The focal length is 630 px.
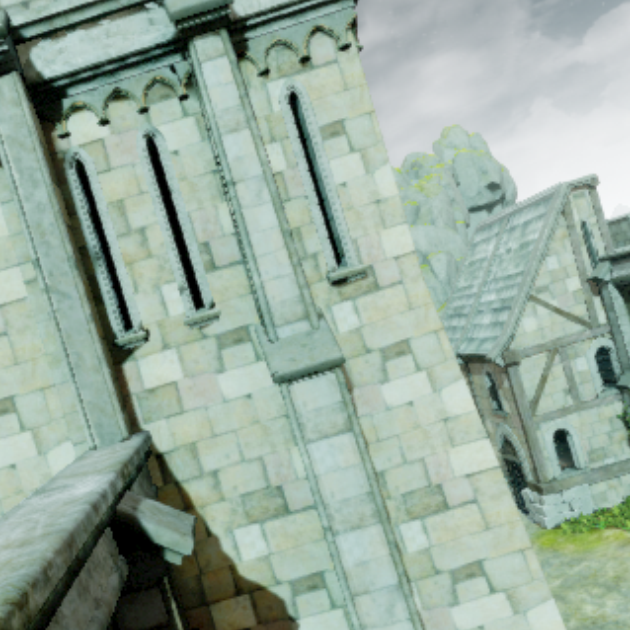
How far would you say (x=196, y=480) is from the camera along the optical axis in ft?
25.6

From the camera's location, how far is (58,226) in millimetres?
7265

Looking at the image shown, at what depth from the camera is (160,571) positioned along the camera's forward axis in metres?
4.92

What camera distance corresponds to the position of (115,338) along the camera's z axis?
782cm

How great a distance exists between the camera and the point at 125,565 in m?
4.81

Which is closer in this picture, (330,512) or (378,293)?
(330,512)

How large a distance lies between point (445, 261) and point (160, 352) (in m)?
37.0

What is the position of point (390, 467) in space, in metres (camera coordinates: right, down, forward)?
(0.90, 1.95, 8.19)

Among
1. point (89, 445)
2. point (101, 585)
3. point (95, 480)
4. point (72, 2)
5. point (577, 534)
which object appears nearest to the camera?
point (101, 585)

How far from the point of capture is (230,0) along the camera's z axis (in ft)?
25.5

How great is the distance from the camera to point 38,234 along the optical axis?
23.8 feet

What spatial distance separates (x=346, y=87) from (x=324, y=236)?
1897 millimetres

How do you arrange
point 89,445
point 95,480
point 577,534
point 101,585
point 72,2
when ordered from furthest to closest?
point 577,534
point 72,2
point 89,445
point 95,480
point 101,585

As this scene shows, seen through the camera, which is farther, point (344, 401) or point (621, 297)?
point (621, 297)

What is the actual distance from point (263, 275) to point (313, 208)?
3.73ft

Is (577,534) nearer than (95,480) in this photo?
No

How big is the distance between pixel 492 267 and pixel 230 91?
26.1 m

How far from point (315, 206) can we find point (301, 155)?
68cm

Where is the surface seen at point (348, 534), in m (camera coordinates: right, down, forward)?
(0.37, 2.62, 7.52)

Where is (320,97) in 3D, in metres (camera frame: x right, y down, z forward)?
(0.00, -2.73, 8.48)

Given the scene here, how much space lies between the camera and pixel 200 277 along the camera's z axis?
807cm

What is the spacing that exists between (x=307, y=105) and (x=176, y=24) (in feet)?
6.15

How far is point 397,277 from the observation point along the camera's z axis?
335 inches
